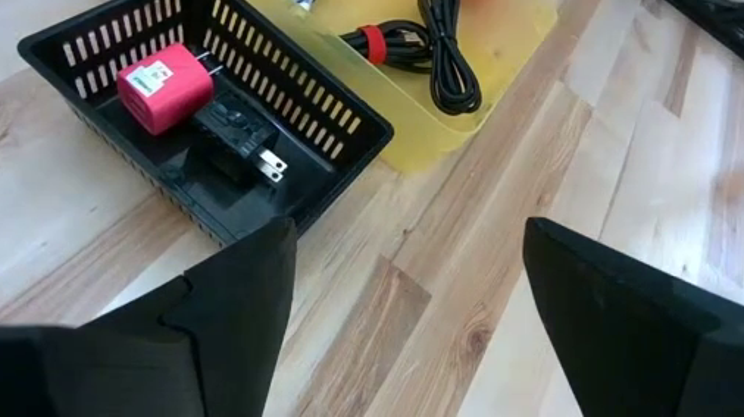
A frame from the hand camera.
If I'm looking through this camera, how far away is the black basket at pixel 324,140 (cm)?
29.7 cm
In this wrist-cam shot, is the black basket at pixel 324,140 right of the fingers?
No
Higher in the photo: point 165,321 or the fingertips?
The fingertips
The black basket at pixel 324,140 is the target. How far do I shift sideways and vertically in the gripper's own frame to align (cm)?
Left 4.0 cm, then down 3.6 cm
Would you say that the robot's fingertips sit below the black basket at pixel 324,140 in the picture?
Yes
